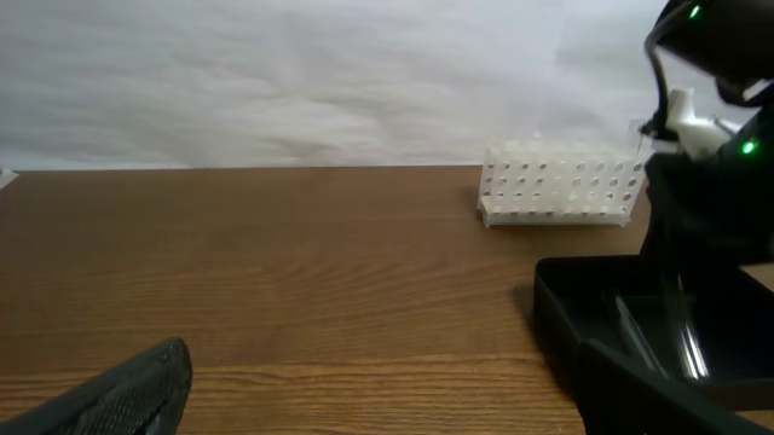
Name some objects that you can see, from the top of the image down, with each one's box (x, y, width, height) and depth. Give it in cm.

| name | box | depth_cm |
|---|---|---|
| white perforated rack | [479, 140, 172, 86] | 45.5 |
| black plastic tray | [533, 255, 241, 156] | 34.2 |

